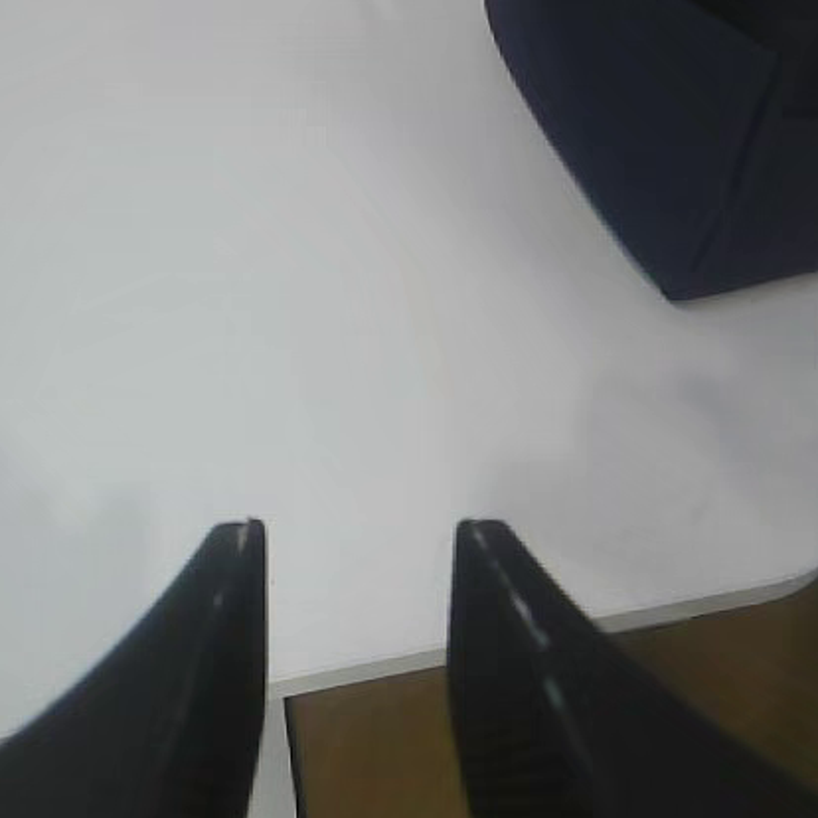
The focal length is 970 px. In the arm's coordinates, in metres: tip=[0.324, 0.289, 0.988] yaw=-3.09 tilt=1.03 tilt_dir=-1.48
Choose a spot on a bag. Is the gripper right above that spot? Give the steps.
Bag: at (741, 66)
Going straight down, the gripper lands: below the picture
Gap right in the picture ≈ 0.121 m
Gap up in the picture ≈ 0.221 m
Picture right, in the arm's axes = (cos(yaw), sin(yaw)) = (cos(-3.09), sin(-3.09)) = (-0.999, -0.052)
Picture up, in the arm's axes = (-sin(yaw), cos(yaw)) = (0.052, -0.999)
Move = gap right × picture right + gap up × picture up = 0.121 × (-0.999, -0.052) + 0.221 × (0.052, -0.999) = (-0.109, -0.227) m
Target = tip + move = (0.324, 0.289) + (-0.109, -0.227) = (0.215, 0.062) m
Distance to move = √((-0.109)² + (-0.227)²) = 0.252 m
Lined up (within 0.02 m)? 0.252 ≥ 0.02, so no
